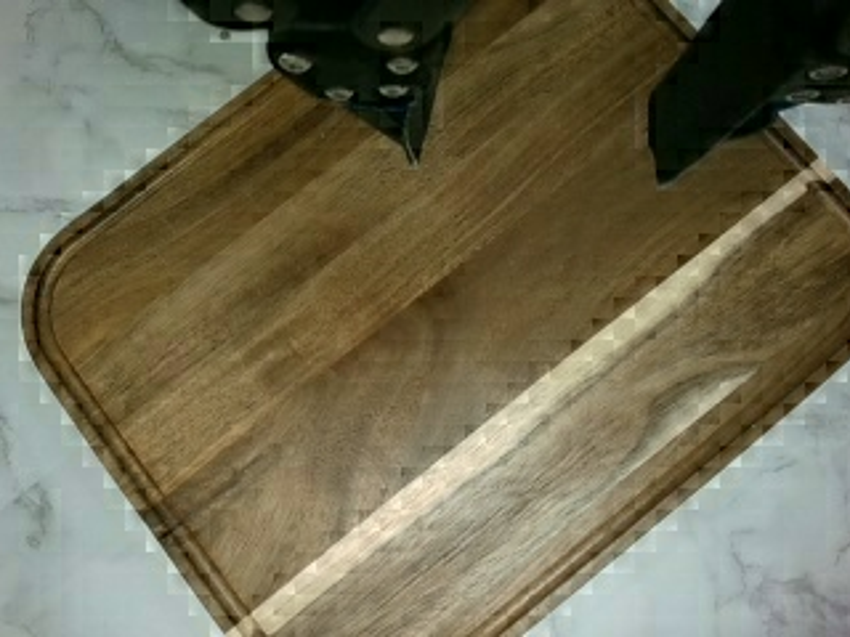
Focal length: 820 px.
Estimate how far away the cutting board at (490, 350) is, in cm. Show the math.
Physical size ≈ 30.8 cm
Opposite edges: (288, 85), (634, 539)
Apparent size = sqrt((634 - 288)^2 + (539 - 85)^2) = 571 px
Depth = focal length * physical size / apparent size = 820 * 30.8 / 571 = 44.2 cm
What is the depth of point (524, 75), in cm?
45.9
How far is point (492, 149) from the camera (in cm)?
45.2
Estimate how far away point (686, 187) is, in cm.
44.3
